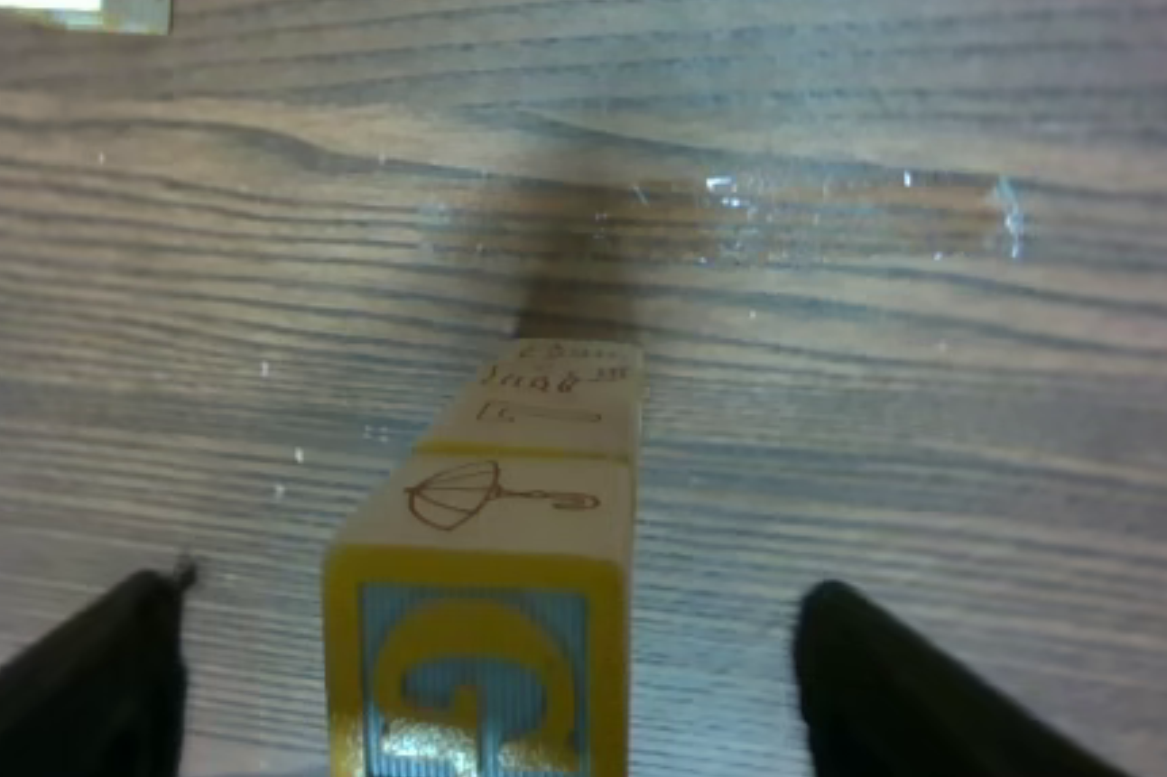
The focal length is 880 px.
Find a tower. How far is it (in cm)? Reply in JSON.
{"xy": [477, 578], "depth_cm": 8.0}
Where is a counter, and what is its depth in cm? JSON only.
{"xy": [927, 63], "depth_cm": 18.5}
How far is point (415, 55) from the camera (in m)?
0.201
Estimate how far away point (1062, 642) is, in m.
0.194
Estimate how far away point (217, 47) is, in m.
0.207
